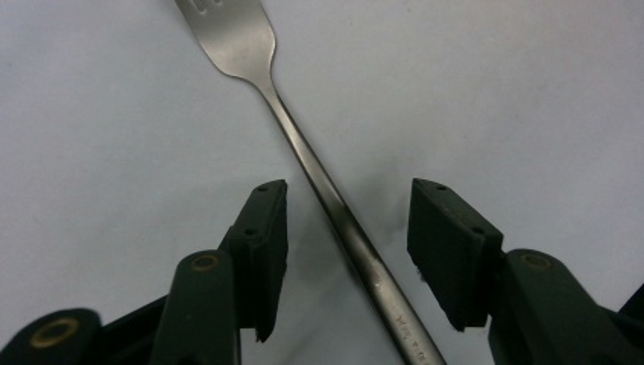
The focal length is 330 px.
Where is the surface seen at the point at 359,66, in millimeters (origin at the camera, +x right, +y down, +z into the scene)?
(13, -39, 111)

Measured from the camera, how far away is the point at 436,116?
0.374 feet

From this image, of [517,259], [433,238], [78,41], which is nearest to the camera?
[517,259]

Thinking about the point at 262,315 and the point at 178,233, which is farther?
the point at 178,233

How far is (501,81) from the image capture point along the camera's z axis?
115 mm

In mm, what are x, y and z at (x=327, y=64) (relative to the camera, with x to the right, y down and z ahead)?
(2, -40, 110)

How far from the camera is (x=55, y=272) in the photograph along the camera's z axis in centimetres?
10.8

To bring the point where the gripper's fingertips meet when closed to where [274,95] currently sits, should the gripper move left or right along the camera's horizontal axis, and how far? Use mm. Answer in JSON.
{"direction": "left", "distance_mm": 25}

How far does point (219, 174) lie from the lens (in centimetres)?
11.0

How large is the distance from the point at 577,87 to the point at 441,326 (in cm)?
9.9

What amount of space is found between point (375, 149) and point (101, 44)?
0.096 metres

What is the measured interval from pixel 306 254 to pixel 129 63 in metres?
0.085

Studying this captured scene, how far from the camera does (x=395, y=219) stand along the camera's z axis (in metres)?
0.115

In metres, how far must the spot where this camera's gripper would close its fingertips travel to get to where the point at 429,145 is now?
0.035

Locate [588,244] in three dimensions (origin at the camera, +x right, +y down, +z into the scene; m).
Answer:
(0.099, 0.023, 0.121)

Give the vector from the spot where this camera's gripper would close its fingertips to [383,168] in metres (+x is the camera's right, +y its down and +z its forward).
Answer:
(0.012, -0.013, 0.000)

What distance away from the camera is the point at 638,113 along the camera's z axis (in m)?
0.119

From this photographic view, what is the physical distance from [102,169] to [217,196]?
0.126 feet

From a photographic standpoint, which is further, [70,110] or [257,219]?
[70,110]

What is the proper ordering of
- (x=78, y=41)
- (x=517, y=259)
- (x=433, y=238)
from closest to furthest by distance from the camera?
(x=517, y=259) → (x=433, y=238) → (x=78, y=41)

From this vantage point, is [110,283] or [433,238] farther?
[110,283]

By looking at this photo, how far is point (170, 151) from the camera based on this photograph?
10.9 cm

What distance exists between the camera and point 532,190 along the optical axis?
118 millimetres

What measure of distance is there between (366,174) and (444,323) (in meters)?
0.061

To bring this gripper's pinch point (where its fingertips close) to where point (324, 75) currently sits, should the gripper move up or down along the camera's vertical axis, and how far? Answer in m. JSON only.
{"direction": "up", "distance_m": 0.044}

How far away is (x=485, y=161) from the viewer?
116 mm

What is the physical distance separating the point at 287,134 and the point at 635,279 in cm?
14.0
